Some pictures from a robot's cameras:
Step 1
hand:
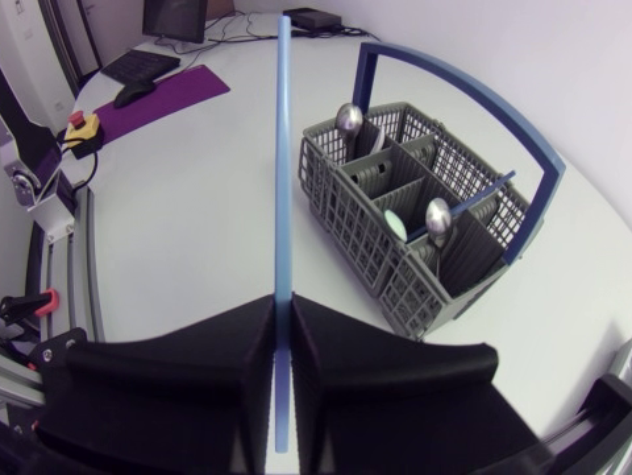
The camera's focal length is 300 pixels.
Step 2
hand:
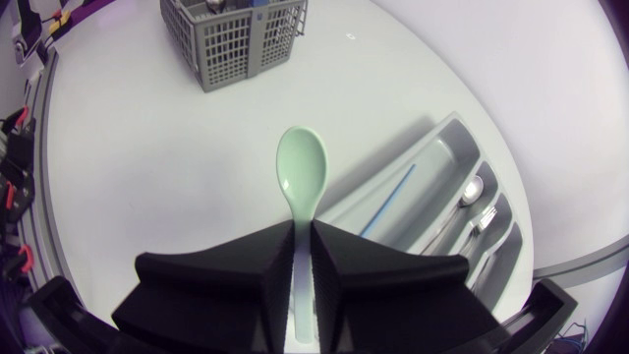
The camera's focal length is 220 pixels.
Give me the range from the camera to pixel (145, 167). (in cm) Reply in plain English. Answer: About 21.6 cm.
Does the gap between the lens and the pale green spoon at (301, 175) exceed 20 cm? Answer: No
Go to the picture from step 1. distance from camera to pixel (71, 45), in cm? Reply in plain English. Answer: Pixel (71, 45) sits about 258.9 cm away.
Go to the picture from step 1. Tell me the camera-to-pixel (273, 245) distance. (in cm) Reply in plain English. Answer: It's about 35.4 cm away.
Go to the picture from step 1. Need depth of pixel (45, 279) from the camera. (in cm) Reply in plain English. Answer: Roughly 26.9 cm from the viewpoint.
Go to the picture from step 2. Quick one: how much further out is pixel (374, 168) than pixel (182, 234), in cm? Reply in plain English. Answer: I'd say 8.4 cm.
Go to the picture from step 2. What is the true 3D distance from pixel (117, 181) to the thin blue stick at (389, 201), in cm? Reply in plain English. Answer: Around 34.1 cm.
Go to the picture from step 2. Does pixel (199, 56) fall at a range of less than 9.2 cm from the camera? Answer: No
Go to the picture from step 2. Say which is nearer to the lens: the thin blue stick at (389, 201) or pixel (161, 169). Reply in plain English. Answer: The closer one is pixel (161, 169).
